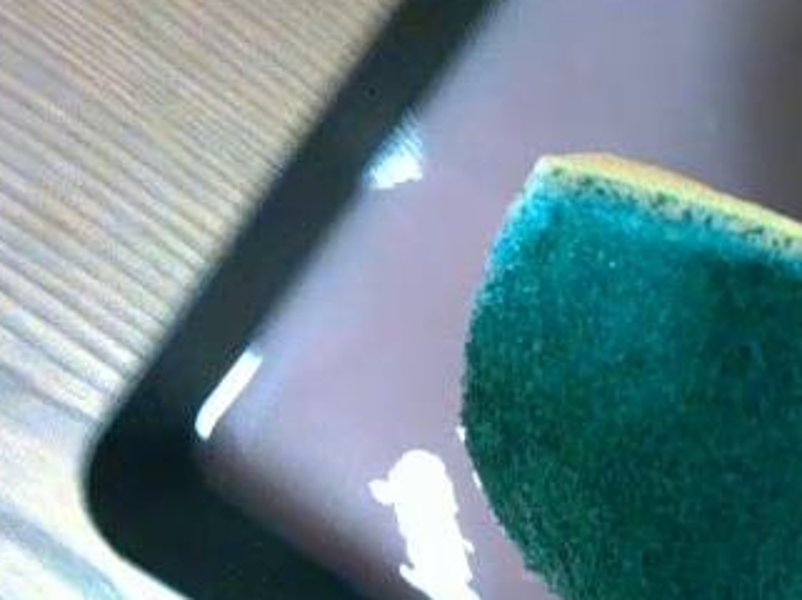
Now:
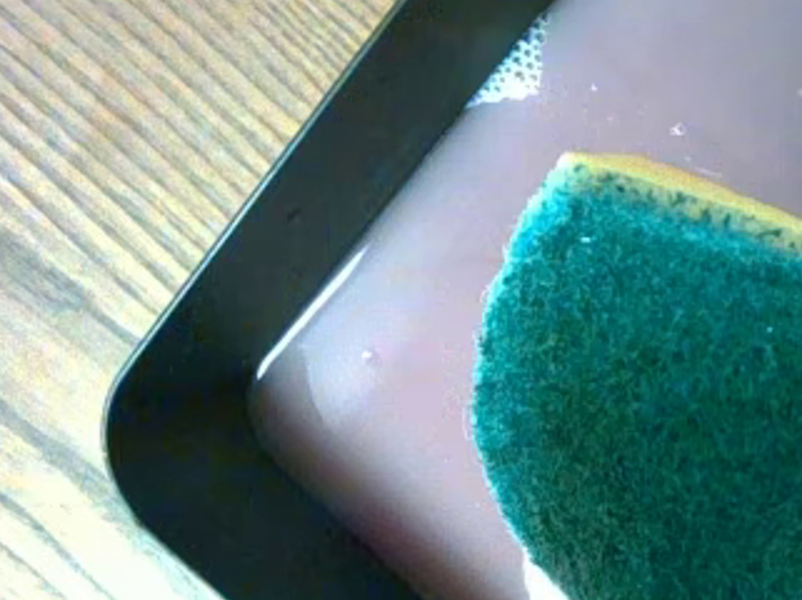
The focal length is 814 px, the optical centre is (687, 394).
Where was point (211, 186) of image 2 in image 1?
[142, 274]
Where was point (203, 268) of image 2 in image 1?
[165, 340]
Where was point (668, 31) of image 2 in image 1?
[519, 122]
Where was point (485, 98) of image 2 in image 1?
[378, 183]
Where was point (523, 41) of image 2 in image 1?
[405, 137]
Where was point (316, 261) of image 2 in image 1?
[248, 326]
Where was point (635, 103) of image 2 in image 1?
[500, 178]
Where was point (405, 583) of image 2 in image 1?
[348, 589]
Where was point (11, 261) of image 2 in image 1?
out of view
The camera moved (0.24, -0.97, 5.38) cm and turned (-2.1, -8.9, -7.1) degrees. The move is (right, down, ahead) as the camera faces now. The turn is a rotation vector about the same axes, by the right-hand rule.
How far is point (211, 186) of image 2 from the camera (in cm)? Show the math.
Match in image 1: (142, 274)
Lens distortion: small
With the camera's turn undone = (142, 274) rotated by (2.1, 8.9, 7.1) degrees = (324, 200)
Disparity in x = 324 - 211 = 113 px
Pixels from centre = 324 - 687 = -363 px
Depth = (focal length × move right - pixels from centre × move ahead) / disparity = (814 × 0.24 - (-363) × 5.38) / 113 = (195.36 - (-1952.94)) / 113 = 2148.3 / 113 = 19.0 cm
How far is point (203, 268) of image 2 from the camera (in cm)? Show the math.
Match in image 1: (165, 340)
Lens distortion: small
With the camera's turn undone = (165, 340) rotated by (2.1, 8.9, 7.1) degrees = (338, 264)
Disparity in x = 338 - 203 = 135 px
Pixels from centre = 338 - 687 = -349 px
Depth = (focal length × move right - pixels from centre × move ahead) / disparity = (814 × 0.24 - (-349) × 5.38) / 135 = (195.36 - (-1877.62)) / 135 = 2072.98 / 135 = 15.4 cm
